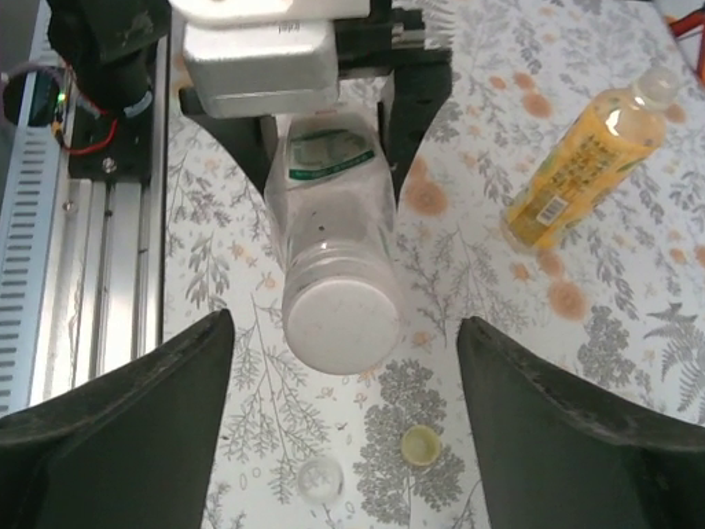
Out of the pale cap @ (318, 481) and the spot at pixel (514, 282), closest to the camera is the pale cap @ (318, 481).
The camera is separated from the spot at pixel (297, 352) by 17.7 centimetres.
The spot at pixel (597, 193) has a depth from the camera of 45.3 centimetres.
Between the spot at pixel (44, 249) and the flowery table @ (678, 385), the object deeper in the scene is the flowery table @ (678, 385).
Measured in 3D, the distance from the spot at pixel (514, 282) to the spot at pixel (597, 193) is 12.0 centimetres.
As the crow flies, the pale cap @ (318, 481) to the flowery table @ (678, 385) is 35.7 centimetres.
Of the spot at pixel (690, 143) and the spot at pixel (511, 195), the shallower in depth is the spot at pixel (511, 195).
